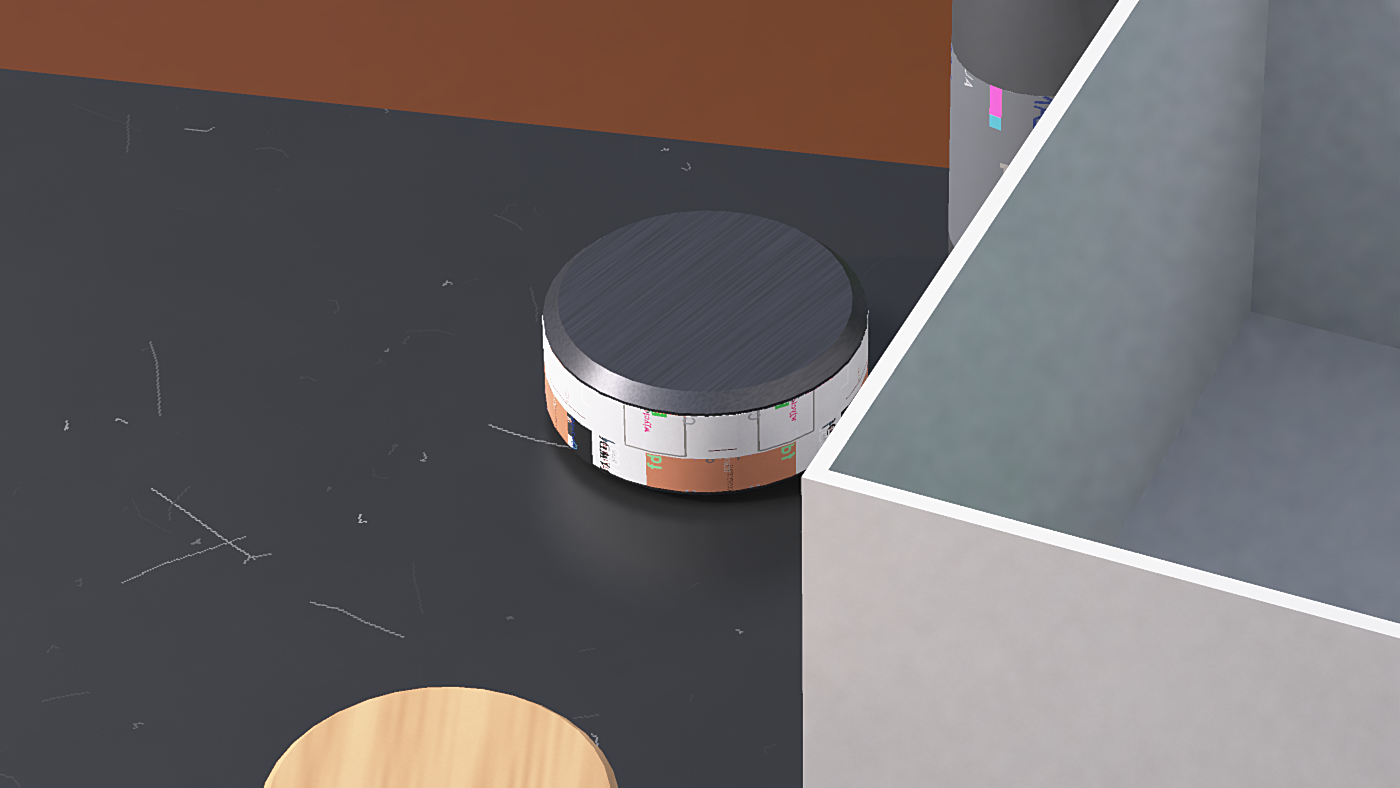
Tell me the distance from the viewpoint to the can @ x=703, y=352. Tell me briefly.
Roughly 1.46 m from the viewpoint.
Find the depth of the spot at x=1003, y=323. Answer in a sentence.
The depth is 1.30 m.
How much farther away does the spot at x=549, y=455 sit than the spot at x=943, y=368? Tell me briefly.
by 0.21 m
Could you estimate how far the spot at x=921, y=284 is from the camera? Tell me briefly.
About 1.53 m.
Any idea how far the spot at x=549, y=455 is from the can @ x=703, y=352? Tell me briefly.
Best guess: 0.05 m.
Work out how far the spot at x=1249, y=221 is from the camera's viewpoint. Tell me briefly.
Roughly 1.49 m from the viewpoint.
The spot at x=66, y=261 — depth? Answer in a sentence.
It's about 1.55 m away.
